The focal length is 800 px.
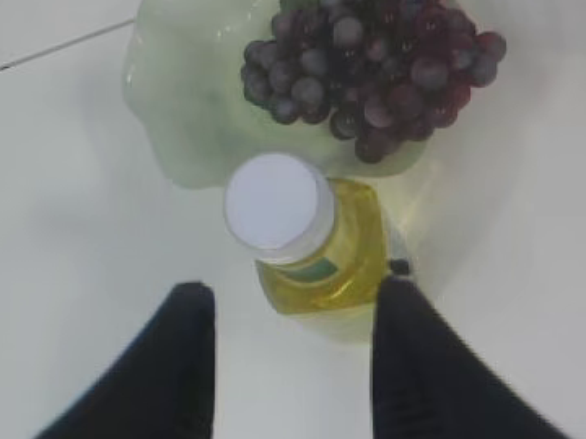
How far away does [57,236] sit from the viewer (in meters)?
0.562

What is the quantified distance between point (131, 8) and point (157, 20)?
8.0 centimetres

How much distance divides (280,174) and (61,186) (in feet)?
1.041

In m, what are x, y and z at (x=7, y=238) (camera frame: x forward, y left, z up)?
(0.574, 0.204, -0.013)

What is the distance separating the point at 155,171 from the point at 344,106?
15.8cm

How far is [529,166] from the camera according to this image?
48.1 cm

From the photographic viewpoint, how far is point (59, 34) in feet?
2.002

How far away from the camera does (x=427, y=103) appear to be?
417 millimetres

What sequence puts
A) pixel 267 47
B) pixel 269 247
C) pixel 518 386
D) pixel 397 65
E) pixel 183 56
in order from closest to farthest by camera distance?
pixel 269 247
pixel 397 65
pixel 518 386
pixel 267 47
pixel 183 56

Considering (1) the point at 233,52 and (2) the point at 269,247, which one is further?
(1) the point at 233,52

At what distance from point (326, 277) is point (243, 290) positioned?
17.3 centimetres

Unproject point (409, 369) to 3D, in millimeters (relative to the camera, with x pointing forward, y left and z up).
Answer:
(96, -13, -17)

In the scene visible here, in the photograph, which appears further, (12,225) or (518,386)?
(12,225)

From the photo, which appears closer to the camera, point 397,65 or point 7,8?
point 397,65

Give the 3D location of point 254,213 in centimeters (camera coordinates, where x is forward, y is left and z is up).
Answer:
(29.9, 1.4, 0.2)

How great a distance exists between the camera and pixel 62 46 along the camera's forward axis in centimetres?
60.7

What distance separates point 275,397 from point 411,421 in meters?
0.402

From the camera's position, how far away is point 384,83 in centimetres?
42.3

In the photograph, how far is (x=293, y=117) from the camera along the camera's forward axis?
47.2 centimetres

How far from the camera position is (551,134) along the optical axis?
483 mm

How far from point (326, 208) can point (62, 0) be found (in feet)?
1.337

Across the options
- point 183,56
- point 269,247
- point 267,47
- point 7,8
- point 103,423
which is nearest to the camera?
point 103,423

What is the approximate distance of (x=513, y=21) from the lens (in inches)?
19.99
